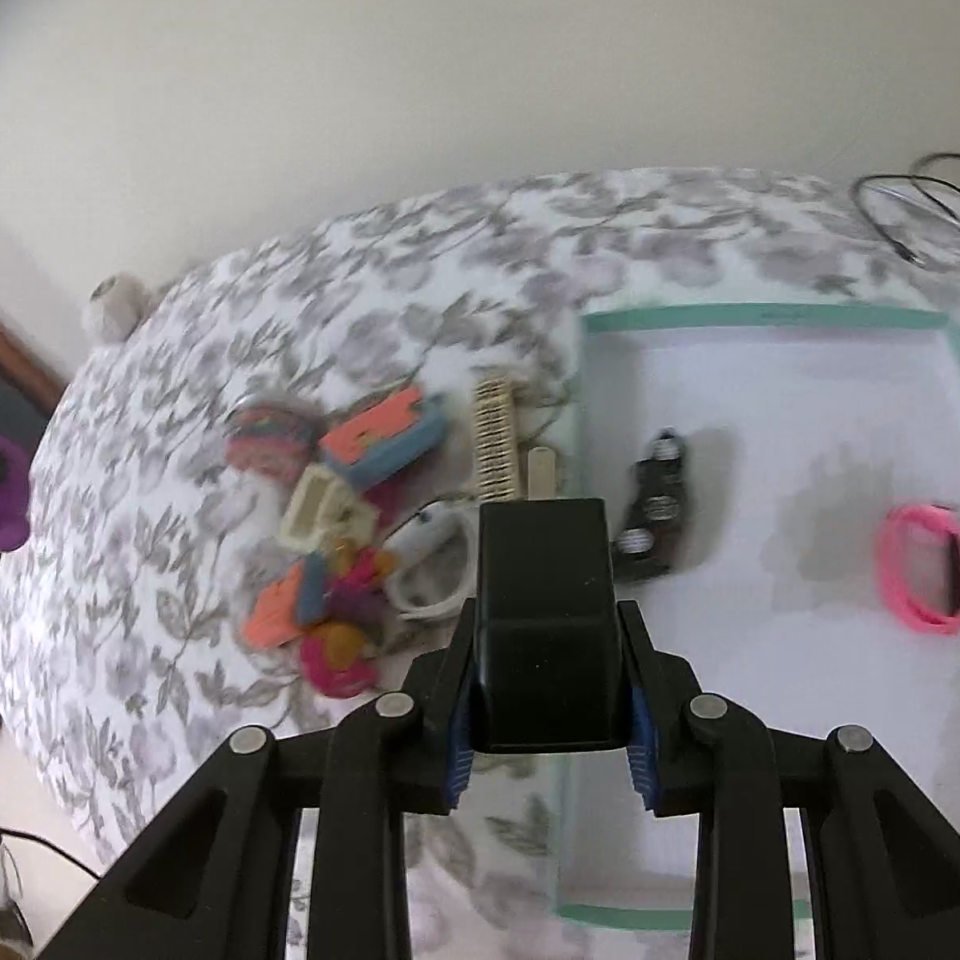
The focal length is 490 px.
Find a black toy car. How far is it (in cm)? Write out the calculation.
Location: (657, 520)
Opposite edges: (630, 501), (689, 516)
Size in the image = √((689 − 630)² + (516 − 501)²) = 61 px
Real size ≈ 2.7 cm
Distance = focal length × real size / size in the image = 490 × 2.7 / 61 = 21.7 cm
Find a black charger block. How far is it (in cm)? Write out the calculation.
Location: (542, 600)
Opposite edges: (475, 631), (619, 623)
Size in the image = √((619 − 475)² + (631 − 623)²) = 144 px
Real size ≈ 2.8 cm
Distance = focal length × real size / size in the image = 490 × 2.8 / 144 = 9.5 cm
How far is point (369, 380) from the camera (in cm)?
32.4
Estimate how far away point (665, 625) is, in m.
0.211
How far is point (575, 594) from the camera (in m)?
0.096
